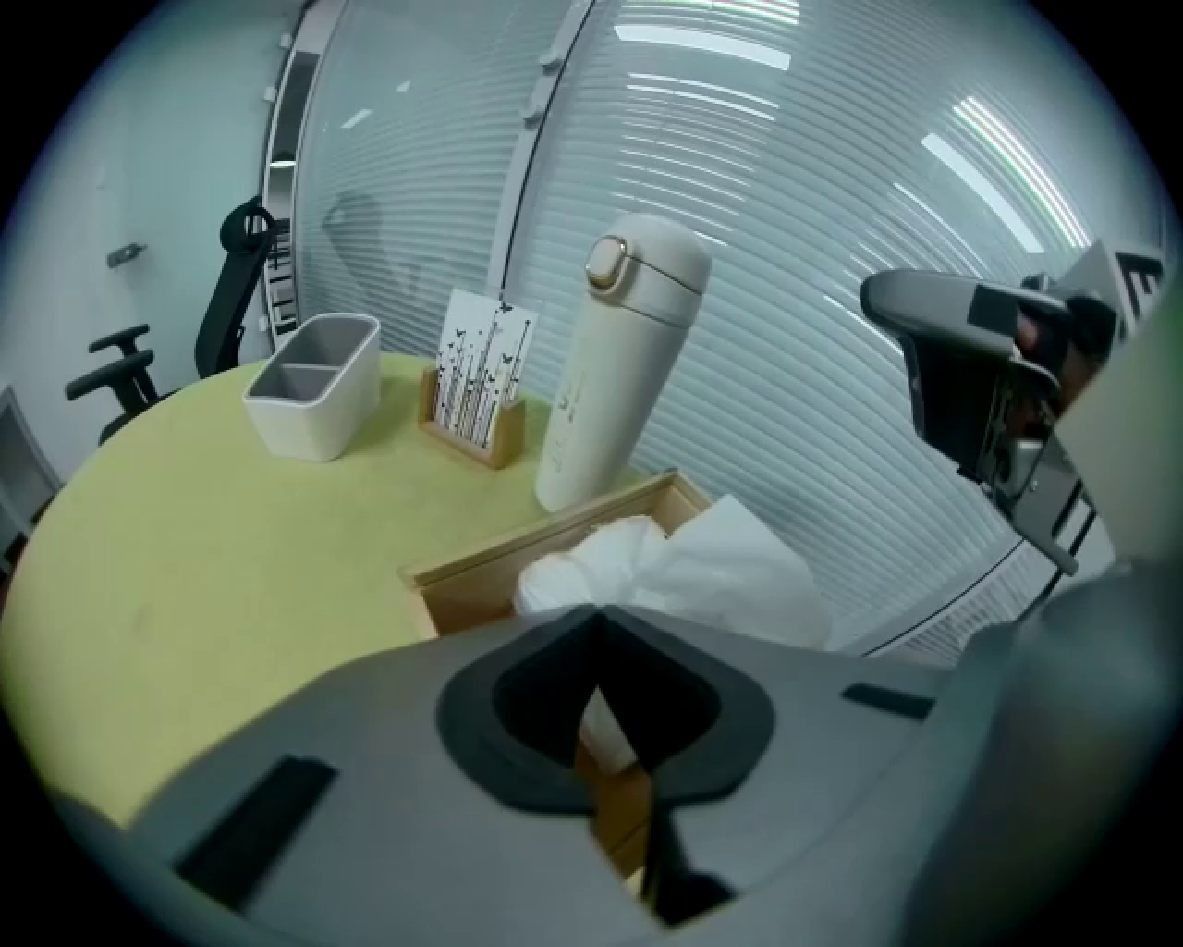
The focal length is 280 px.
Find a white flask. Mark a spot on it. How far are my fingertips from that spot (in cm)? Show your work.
Where the fingertips would meet: at (612, 600), depth ≈ 11.0 cm
White flask: at (618, 361), depth ≈ 13.4 cm
Ahead = object depth - fingertip depth = 13.4 - 11.0 = 2.4 cm
Right of the fingertips ≈ 0.4 cm
Down from the fingertips ≈ -10.9 cm
Straight-line distance = sqrt(ahead^2 + right^2 + down^2) = sqrt(2.4^2 + 0.4^2 + (-10.9)^2) = 11.2 cm
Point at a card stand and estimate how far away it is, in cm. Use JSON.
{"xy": [505, 437], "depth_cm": 22.8}
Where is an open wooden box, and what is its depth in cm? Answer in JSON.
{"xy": [487, 574], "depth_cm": 10.9}
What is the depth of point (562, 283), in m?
0.362
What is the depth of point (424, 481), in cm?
20.6
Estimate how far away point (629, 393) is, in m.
0.144
